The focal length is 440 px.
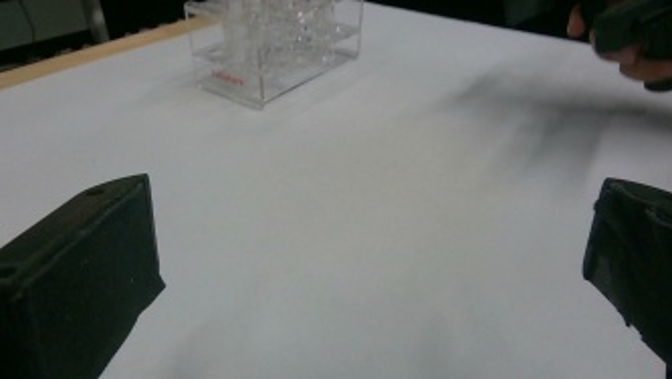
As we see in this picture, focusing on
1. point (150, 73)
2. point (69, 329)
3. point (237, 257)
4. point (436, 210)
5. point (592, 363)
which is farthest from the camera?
point (150, 73)

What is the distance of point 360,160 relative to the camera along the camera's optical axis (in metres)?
0.308

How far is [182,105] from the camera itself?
0.365 m

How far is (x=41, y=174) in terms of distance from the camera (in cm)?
28.2

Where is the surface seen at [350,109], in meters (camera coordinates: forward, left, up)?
(0.370, -0.012, 0.068)

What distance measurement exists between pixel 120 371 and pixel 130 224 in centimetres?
13.2

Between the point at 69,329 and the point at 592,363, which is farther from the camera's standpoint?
the point at 592,363

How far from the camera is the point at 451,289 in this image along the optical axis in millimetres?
218

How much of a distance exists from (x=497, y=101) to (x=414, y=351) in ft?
0.891

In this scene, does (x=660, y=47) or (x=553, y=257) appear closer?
(x=553, y=257)

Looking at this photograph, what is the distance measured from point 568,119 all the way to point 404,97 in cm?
13.6

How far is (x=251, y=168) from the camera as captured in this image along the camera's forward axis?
0.297 m

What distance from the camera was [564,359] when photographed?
0.188 m

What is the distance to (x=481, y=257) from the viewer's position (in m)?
0.236

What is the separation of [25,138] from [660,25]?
1.401 ft

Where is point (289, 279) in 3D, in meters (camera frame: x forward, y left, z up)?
(0.219, 0.023, -0.045)

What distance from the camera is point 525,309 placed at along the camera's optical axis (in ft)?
0.683
